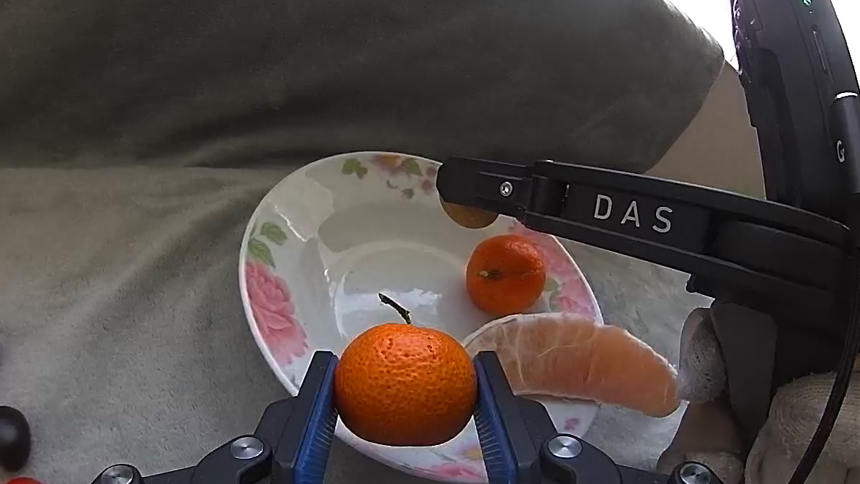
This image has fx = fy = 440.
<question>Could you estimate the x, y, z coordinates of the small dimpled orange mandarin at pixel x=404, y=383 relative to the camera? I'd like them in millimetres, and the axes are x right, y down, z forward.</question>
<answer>(0, 31, 100)</answer>
